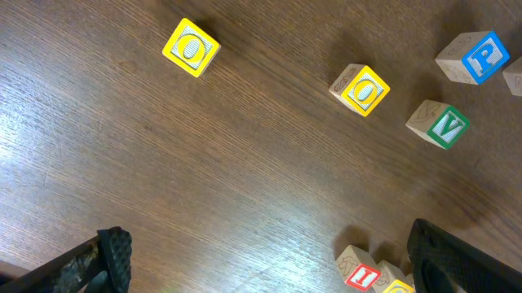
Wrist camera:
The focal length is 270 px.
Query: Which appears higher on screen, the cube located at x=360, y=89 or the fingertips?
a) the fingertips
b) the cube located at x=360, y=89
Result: b)
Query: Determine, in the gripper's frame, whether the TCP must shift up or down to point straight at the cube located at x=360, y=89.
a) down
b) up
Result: b)
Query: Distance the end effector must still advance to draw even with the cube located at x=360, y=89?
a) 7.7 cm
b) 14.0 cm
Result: b)
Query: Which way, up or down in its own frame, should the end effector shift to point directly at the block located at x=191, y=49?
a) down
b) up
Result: b)
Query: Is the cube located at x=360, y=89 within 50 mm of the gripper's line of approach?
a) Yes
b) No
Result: b)
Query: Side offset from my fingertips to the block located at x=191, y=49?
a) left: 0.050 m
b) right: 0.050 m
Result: a)
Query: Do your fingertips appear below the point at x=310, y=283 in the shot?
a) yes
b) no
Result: b)
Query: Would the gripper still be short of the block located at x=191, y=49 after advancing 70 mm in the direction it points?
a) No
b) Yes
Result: b)
